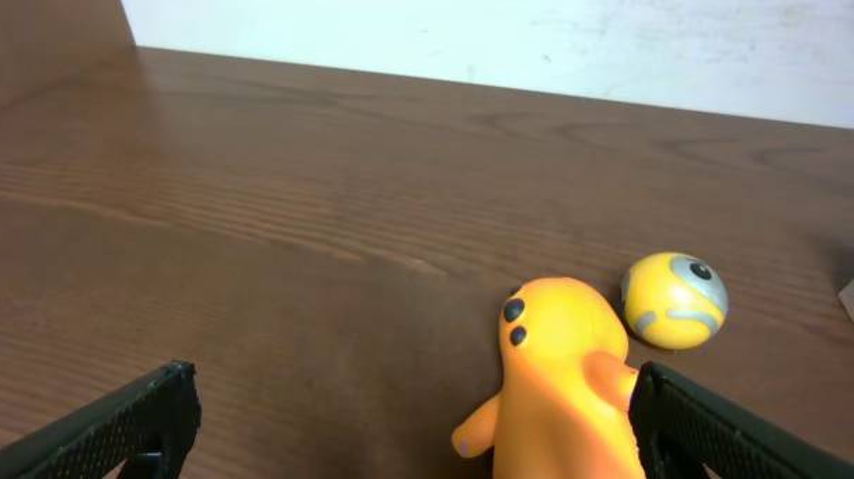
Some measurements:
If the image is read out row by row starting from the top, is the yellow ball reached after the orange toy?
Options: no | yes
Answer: no
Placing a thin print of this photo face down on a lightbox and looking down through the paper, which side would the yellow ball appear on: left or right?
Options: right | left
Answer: left
